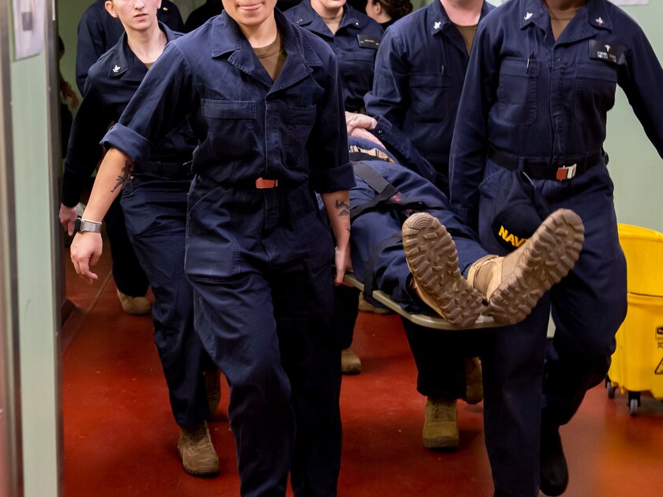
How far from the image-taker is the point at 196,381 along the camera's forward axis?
3.87 m

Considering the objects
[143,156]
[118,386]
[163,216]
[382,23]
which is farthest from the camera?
[382,23]

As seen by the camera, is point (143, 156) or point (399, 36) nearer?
point (143, 156)

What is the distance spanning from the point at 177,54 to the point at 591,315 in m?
1.35

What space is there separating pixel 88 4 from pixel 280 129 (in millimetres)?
6165

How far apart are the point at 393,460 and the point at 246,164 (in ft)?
4.85

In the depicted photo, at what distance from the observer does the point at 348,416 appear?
440 centimetres

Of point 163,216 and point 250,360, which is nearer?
point 250,360

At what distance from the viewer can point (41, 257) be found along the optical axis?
88.8 inches

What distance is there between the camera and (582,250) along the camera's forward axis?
3239 mm

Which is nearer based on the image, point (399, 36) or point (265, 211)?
point (265, 211)

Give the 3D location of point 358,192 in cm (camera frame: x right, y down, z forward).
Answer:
(8, -17, 353)

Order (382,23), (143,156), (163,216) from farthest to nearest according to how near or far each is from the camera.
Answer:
1. (382,23)
2. (163,216)
3. (143,156)

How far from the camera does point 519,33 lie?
3303 millimetres

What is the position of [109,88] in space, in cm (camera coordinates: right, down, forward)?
(-77, -55, 392)

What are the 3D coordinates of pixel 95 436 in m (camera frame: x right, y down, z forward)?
(-0.86, 0.69, 4.17)

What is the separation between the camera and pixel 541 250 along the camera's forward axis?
283 cm

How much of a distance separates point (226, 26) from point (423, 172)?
4.06ft

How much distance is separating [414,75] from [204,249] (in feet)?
5.03

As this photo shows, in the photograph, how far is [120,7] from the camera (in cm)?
401

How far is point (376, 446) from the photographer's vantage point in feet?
13.3

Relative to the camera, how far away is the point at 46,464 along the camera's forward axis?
233 cm

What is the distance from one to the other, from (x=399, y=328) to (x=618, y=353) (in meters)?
1.50
